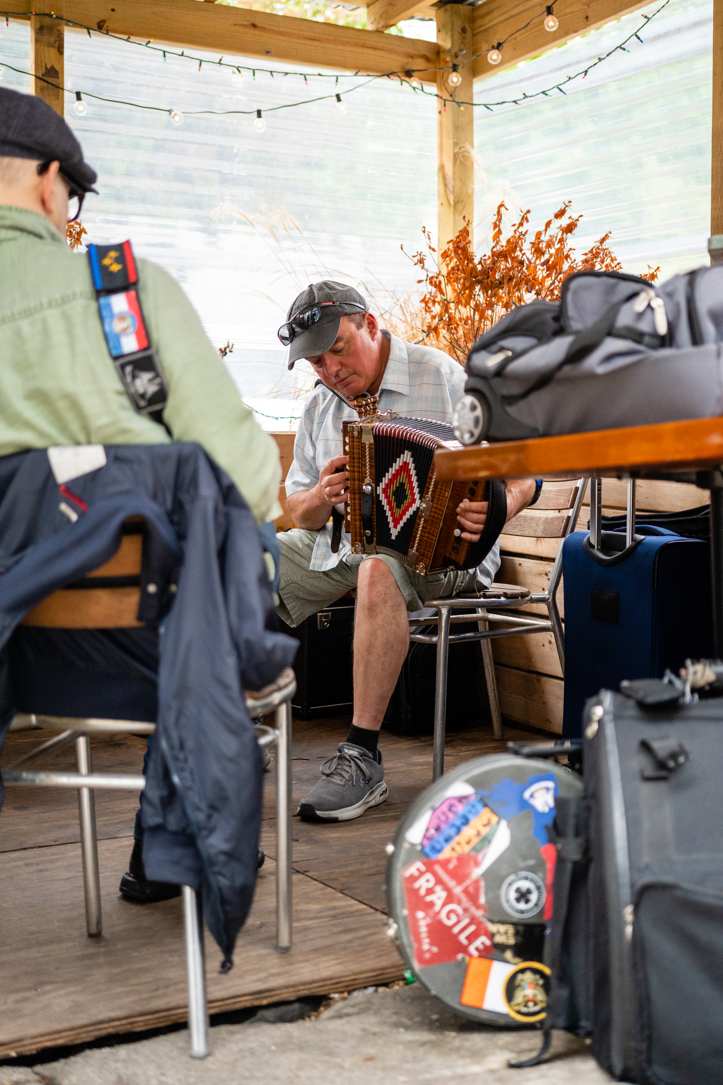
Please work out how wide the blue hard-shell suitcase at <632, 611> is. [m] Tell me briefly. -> It's about 0.45 m across.
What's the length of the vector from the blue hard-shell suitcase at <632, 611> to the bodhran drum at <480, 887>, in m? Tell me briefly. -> roughly 0.86 m
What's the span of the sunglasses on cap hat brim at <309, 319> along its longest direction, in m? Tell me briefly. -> My estimate is 0.19 m.
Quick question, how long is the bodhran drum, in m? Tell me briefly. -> Approximately 0.40 m.
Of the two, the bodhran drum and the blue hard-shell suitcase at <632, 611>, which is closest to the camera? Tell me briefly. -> That would be the bodhran drum.
